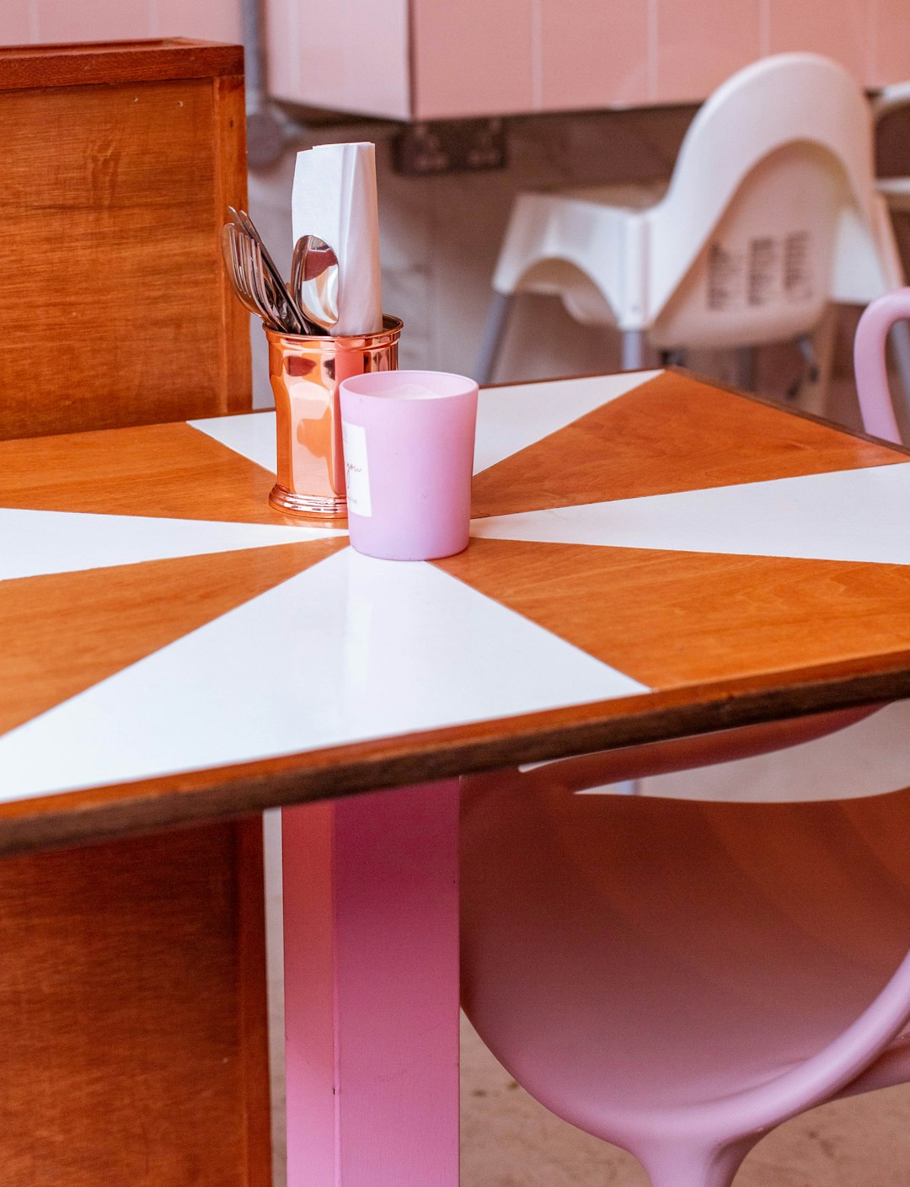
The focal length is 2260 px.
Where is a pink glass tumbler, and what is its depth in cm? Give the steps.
Pixel: (409, 463)
Edge pixels: (409, 371), (410, 558)
Size in the image = sqrt((410 - 409)^2 + (558 - 371)^2) = 187 px
Real size: about 11.1 cm
Distance from the camera = focal length * real size / size in the image = 2260 * 11.1 / 187 = 134.1 cm
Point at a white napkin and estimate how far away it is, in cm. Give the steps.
Pixel: (343, 226)
Edge pixels: (326, 145), (366, 333)
Size in the image = sqrt((366 - 326)^2 + (333 - 145)^2) = 192 px
Real size: about 11.9 cm
Distance from the camera = focal length * real size / size in the image = 2260 * 11.9 / 192 = 140.1 cm
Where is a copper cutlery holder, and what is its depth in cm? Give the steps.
Pixel: (318, 411)
Edge pixels: (294, 513), (334, 337)
Size in the image = sqrt((334 - 294)^2 + (513 - 337)^2) = 180 px
Real size: about 11.4 cm
Distance from the camera = focal length * real size / size in the image = 2260 * 11.4 / 180 = 143.1 cm
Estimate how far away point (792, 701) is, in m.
1.167
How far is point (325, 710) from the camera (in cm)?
114.3
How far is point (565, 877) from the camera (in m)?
1.569
